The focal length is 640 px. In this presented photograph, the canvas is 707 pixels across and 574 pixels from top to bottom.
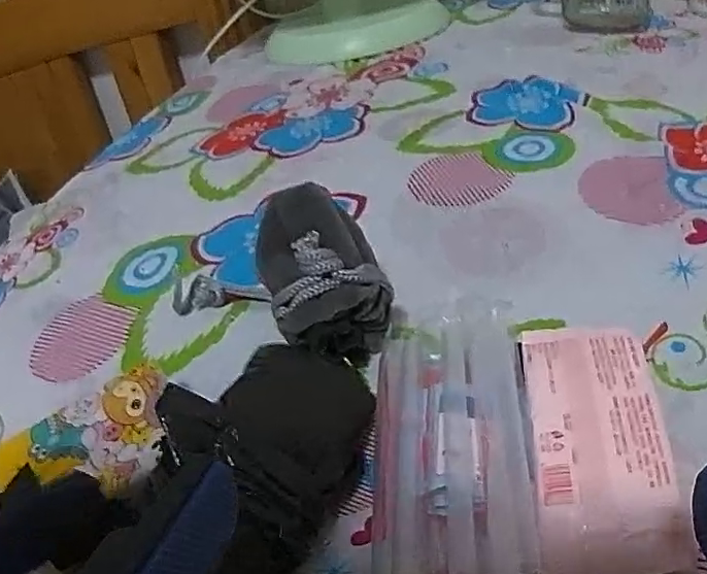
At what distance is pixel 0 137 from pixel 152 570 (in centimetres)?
103.6

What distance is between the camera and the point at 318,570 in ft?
0.538

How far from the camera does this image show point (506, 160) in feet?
1.034

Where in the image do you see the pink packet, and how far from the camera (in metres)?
[599, 463], 0.157 metres

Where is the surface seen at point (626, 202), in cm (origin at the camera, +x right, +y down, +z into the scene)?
(12.1, -3.9, 26.5)

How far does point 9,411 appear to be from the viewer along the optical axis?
9.74 inches

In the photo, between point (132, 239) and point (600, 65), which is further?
point (600, 65)

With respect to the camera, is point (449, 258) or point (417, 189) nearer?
point (449, 258)

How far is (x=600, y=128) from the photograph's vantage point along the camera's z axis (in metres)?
0.325

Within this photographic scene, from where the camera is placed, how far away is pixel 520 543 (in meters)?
0.146

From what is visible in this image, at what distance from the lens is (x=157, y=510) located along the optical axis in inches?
3.78

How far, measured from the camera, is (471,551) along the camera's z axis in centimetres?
14.7

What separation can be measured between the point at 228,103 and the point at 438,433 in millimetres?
378

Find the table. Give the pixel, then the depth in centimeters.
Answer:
(573,226), 25.9 centimeters

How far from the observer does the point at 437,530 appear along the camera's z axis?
154 mm

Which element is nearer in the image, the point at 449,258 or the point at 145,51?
the point at 449,258

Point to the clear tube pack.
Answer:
[460, 452]

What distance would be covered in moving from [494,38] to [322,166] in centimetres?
22.7

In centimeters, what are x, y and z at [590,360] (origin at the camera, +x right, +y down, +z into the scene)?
(7.4, 2.3, 18.9)

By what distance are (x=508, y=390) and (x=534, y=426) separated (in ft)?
0.044
